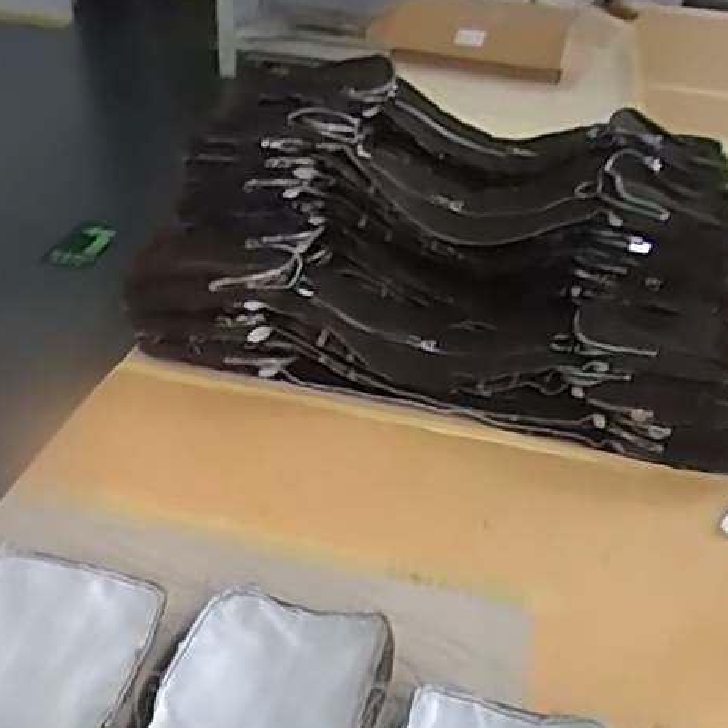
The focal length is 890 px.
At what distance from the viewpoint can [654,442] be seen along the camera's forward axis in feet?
2.281

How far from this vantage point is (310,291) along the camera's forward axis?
75.9 cm

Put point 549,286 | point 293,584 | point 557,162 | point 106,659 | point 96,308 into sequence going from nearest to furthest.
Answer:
point 106,659 → point 293,584 → point 549,286 → point 557,162 → point 96,308

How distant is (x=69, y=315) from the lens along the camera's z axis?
7.579 ft

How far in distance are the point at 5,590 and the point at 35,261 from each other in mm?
1978

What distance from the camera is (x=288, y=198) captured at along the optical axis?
2.726 feet

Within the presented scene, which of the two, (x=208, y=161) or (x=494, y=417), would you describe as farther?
(x=208, y=161)

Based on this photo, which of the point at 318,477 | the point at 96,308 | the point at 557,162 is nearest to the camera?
the point at 318,477

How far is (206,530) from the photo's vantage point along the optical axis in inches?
24.03

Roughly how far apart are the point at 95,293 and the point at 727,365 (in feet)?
6.172

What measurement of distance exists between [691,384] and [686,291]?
11.2cm

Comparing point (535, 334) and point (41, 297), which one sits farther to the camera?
point (41, 297)

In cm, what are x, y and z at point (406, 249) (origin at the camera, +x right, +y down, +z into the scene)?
(3.9, -10.5, 81.6)

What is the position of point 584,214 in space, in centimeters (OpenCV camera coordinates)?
(19.1, -13.0, 77.0)

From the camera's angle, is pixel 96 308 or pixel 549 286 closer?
pixel 549 286

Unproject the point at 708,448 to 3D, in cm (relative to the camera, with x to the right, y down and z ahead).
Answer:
(26.5, 6.5, 68.3)

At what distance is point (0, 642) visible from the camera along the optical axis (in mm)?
499

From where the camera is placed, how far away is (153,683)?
47.6cm

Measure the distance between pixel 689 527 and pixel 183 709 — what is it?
373 mm

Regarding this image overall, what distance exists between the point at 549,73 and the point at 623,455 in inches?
32.99

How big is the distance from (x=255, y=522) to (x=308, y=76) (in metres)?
0.535

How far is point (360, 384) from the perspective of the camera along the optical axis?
73.3 cm

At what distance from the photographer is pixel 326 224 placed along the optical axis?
838 mm
